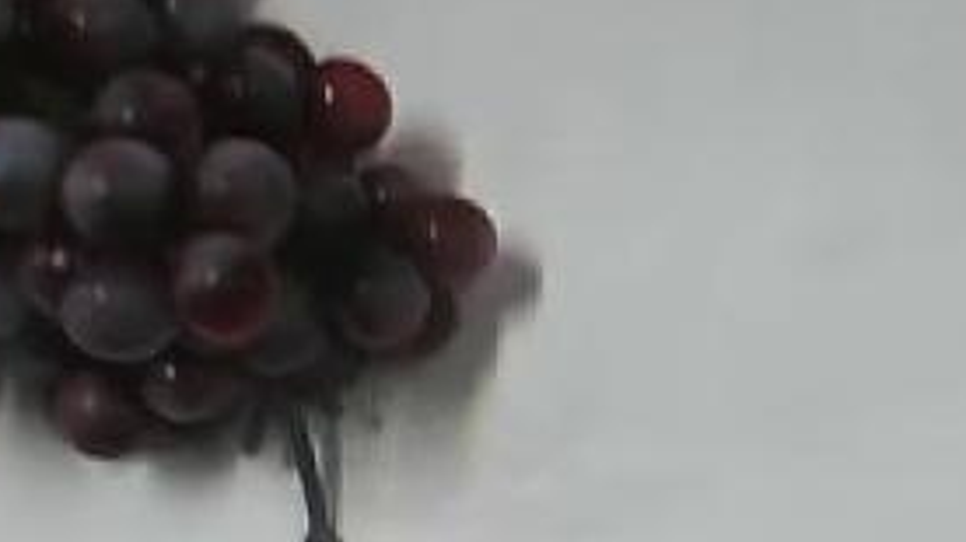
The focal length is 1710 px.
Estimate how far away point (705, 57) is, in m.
0.334
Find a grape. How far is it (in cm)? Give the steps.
Location: (117, 316)
Edges: (61, 312), (173, 312)
Apparent span = 173 - 61 = 112 px
Actual span ~ 1.6 cm
Distance = focal length * actual span / apparent span = 1710 * 1.6 / 112 = 24.4 cm
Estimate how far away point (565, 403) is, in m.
0.325
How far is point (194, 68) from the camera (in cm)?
29.5
